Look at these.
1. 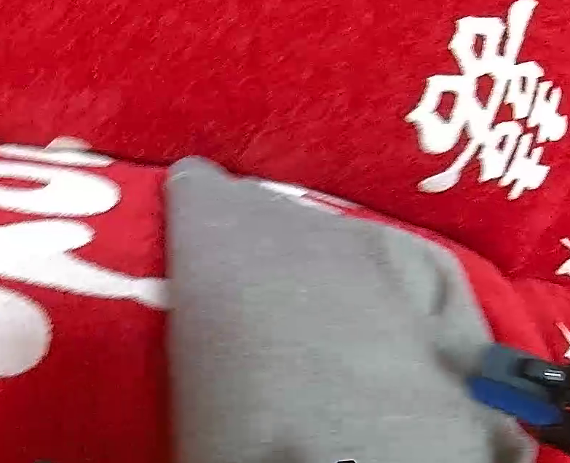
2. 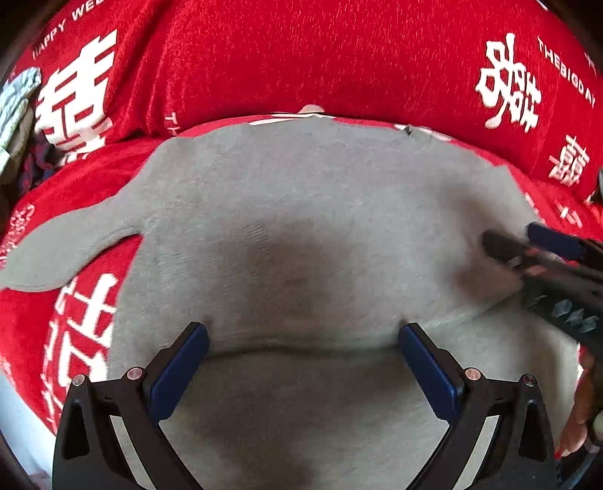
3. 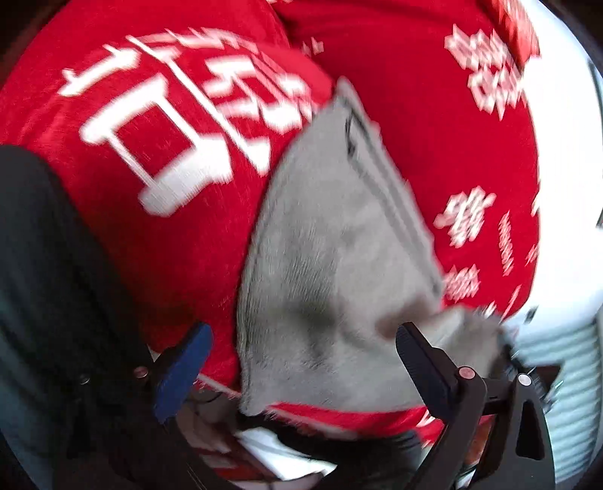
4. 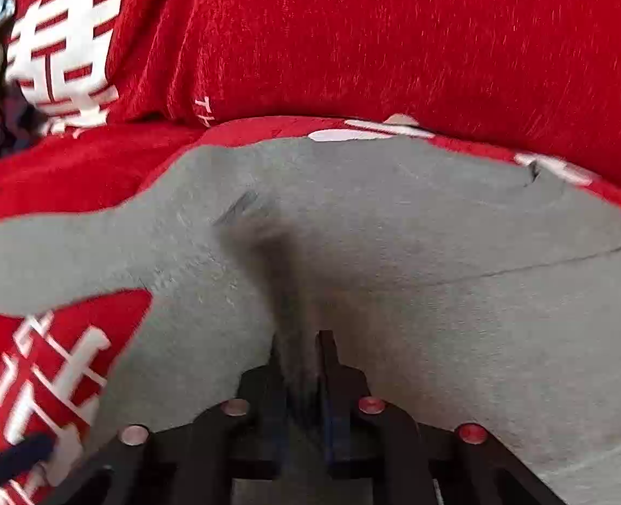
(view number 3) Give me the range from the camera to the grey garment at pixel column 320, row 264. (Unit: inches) Relative to the camera, the grey garment at pixel column 320, row 264 sits at a depth of 5.6 inches.
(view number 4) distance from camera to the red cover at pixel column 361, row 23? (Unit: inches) In camera coordinates, the red cover at pixel column 361, row 23 has a depth of 9.9 inches.
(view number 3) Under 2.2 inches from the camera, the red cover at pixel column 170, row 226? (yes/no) no
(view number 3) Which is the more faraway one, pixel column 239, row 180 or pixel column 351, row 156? Checking pixel column 239, row 180 against pixel column 351, row 156, the farther from the camera turns out to be pixel column 351, row 156.
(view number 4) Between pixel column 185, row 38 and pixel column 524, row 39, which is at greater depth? Of pixel column 185, row 38 and pixel column 524, row 39, the one with the larger depth is pixel column 185, row 38.
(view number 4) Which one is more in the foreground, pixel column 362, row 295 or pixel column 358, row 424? When pixel column 362, row 295 and pixel column 358, row 424 are compared by distance to the camera, the closer is pixel column 358, row 424.
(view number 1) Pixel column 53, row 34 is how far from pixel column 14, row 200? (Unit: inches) The actual distance between pixel column 14, row 200 and pixel column 53, row 34 is close to 4.7 inches.
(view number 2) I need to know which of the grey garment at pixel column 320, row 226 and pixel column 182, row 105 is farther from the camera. Looking at the grey garment at pixel column 320, row 226 and pixel column 182, row 105, the one further back is pixel column 182, row 105.
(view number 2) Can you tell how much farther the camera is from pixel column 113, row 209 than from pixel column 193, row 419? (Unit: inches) The range offset of pixel column 113, row 209 beyond pixel column 193, row 419 is 3.4 inches.
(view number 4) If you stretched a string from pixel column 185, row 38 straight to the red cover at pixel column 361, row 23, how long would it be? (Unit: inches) The distance from pixel column 185, row 38 to the red cover at pixel column 361, row 23 is 8.3 inches.
